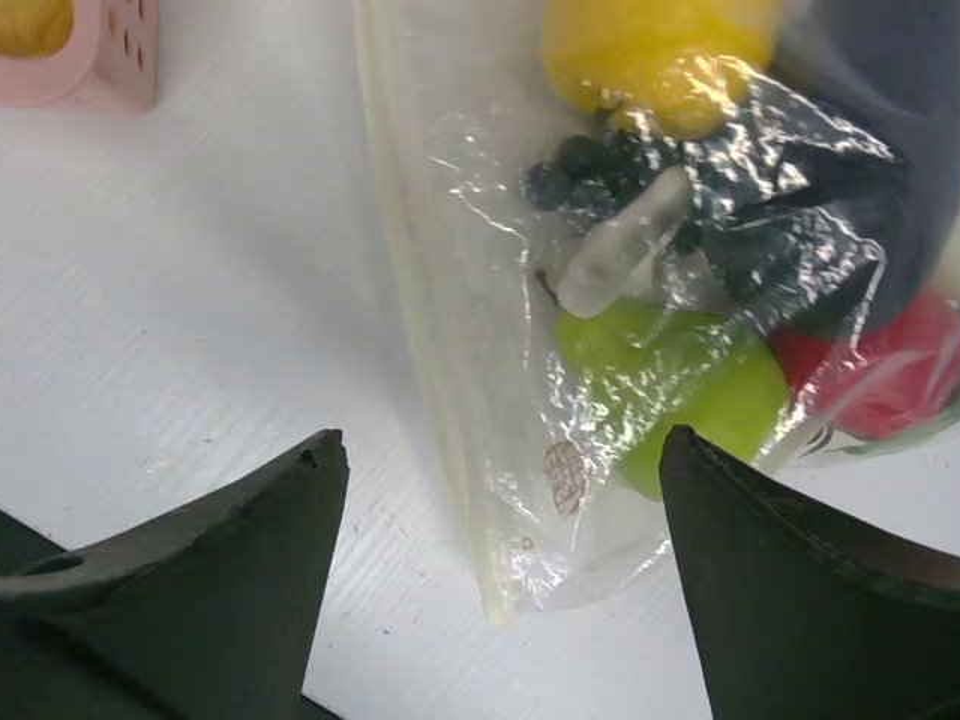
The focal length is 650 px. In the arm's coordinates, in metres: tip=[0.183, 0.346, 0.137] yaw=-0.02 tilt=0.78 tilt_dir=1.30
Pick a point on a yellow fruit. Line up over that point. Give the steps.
Yellow fruit: pixel (654, 59)
Where the gripper would land: (431, 365)
Gap right in the image ~ 0.071 m
Gap up in the image ~ 0.108 m
Image right, in the arm's axes = (cos(yaw), sin(yaw)) = (cos(-0.02), sin(-0.02)) = (1.000, -0.020)
Image up, in the arm's axes = (-sin(yaw), cos(yaw)) = (0.020, 1.000)
Move = gap right * image right + gap up * image up = 0.071 * (1.000, -0.020) + 0.108 * (0.020, 1.000) = (0.073, 0.107) m
Goal = tip + move = (0.183, 0.346) + (0.073, 0.107) = (0.256, 0.453) m
Length of the move = sqrt(0.073**2 + 0.107**2) = 0.130 m
Already lined up (within 0.02 m)? 0.130 >= 0.02, so no
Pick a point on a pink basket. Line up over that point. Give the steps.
Pink basket: pixel (98, 74)
Where the gripper would land: (431, 365)
Gap right in the image ~ -0.092 m
Gap up in the image ~ 0.086 m
Image right, in the arm's axes = (cos(yaw), sin(yaw)) = (cos(-0.02), sin(-0.02)) = (1.000, -0.020)
Image up, in the arm's axes = (-sin(yaw), cos(yaw)) = (0.020, 1.000)
Move = gap right * image right + gap up * image up = -0.092 * (1.000, -0.020) + 0.086 * (0.020, 1.000) = (-0.090, 0.088) m
Goal = tip + move = (0.183, 0.346) + (-0.090, 0.088) = (0.093, 0.434) m
Length of the move = sqrt((-0.090)**2 + 0.088**2) = 0.126 m
Already lined up (within 0.02 m)? 0.126 >= 0.02, so no
